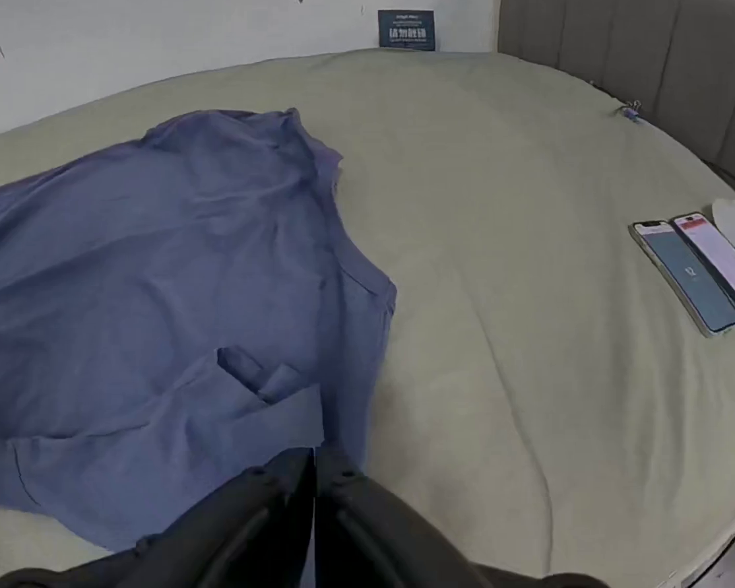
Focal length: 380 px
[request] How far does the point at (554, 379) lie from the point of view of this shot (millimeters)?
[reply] It's about 220 mm away.
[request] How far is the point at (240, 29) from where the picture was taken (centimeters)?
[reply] It's 84.6 cm away.
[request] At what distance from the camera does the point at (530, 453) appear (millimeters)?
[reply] 189 mm, roughly.
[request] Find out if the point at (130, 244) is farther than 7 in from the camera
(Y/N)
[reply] Y
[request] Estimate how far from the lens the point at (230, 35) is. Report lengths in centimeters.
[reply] The camera is 85.2 cm from the point at (230, 35).
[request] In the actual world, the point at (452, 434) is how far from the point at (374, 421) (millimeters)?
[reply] Looks like 45 mm.
